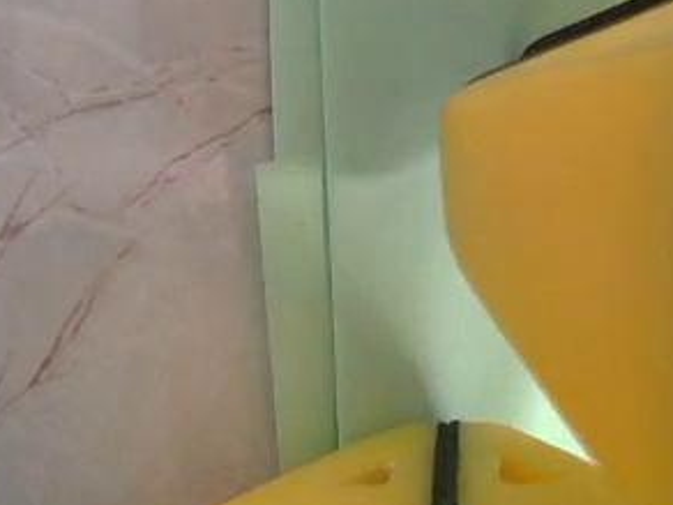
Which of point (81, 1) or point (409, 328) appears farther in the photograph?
point (409, 328)

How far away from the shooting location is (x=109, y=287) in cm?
7.8

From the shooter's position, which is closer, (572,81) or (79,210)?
(572,81)

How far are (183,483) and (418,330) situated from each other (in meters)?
0.026

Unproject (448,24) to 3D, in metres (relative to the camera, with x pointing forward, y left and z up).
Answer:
(0.087, -0.011, 0.022)

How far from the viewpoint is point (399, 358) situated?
93 mm

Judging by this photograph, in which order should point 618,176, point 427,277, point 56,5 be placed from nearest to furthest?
point 618,176
point 56,5
point 427,277

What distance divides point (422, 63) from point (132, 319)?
0.035 metres

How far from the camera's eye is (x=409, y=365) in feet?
0.307

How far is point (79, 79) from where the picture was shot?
2.86 inches

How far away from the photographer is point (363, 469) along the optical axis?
0.083m

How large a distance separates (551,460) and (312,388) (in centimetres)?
2.3

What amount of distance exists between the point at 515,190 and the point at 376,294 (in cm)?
3.0

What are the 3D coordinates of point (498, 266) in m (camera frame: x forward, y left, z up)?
(0.069, -0.012, -0.001)

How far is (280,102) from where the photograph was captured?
0.081 metres

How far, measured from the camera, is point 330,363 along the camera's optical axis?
9.0cm

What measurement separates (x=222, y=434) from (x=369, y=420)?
0.050ft

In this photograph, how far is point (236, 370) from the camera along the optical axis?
85 mm

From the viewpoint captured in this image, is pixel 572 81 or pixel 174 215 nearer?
pixel 572 81

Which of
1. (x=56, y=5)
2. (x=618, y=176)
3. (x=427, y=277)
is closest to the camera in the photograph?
(x=618, y=176)

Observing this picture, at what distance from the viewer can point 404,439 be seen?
0.289 ft

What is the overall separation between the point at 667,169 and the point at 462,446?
0.046 m

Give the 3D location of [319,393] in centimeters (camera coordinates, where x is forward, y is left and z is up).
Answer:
(9.0, 0.1, -1.3)
